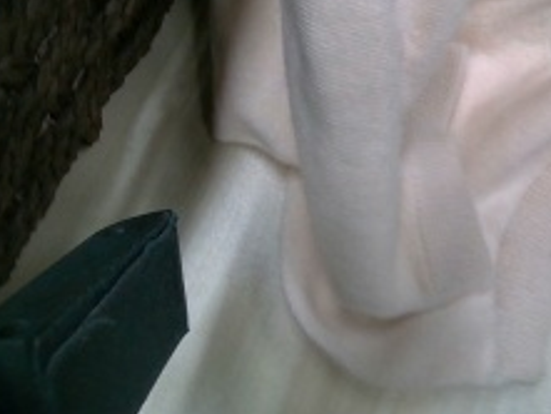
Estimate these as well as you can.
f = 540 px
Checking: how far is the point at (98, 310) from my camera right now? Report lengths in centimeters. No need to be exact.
About 7 centimeters.
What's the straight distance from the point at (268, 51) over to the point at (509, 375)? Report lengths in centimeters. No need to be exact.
Straight line: 11 centimeters.
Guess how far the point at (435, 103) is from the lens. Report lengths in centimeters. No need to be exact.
Depth: 15 centimeters.
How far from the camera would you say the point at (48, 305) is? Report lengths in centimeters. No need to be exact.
That's 7 centimeters.
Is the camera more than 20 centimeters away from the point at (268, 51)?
no
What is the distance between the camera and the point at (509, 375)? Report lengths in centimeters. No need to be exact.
The depth is 13 centimeters.
